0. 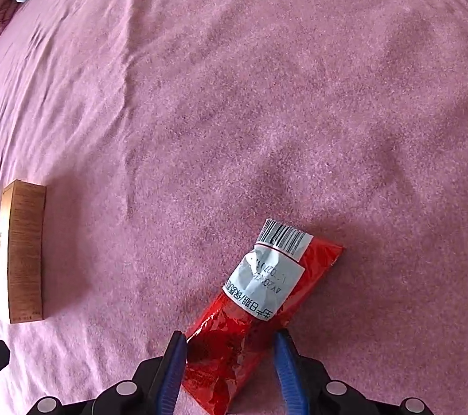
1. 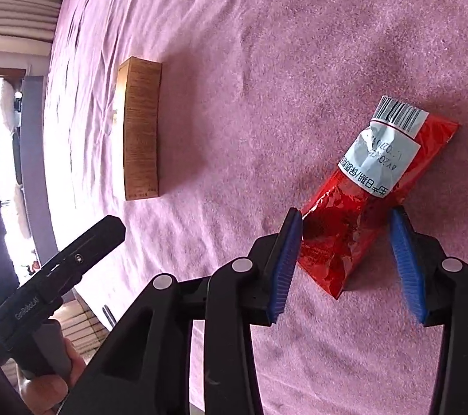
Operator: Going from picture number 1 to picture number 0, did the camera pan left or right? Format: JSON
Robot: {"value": "right"}
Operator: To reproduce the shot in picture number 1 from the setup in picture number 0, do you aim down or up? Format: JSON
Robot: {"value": "down"}
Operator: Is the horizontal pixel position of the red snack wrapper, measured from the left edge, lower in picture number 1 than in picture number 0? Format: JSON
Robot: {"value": "no"}
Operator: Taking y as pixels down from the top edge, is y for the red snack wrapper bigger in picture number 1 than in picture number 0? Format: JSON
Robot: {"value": "no"}
